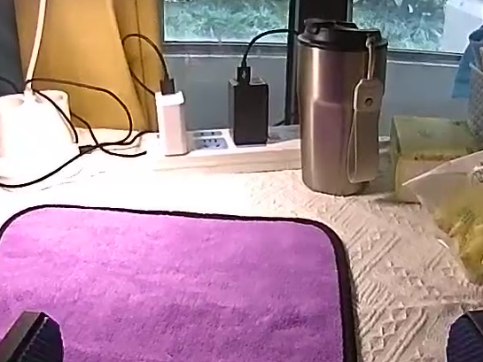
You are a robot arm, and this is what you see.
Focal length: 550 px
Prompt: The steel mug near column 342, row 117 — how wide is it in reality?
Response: around 8 centimeters

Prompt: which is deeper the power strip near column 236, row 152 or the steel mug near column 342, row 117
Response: the power strip

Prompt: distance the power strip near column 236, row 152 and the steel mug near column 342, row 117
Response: around 13 centimeters

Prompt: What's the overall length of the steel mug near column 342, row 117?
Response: around 17 centimeters

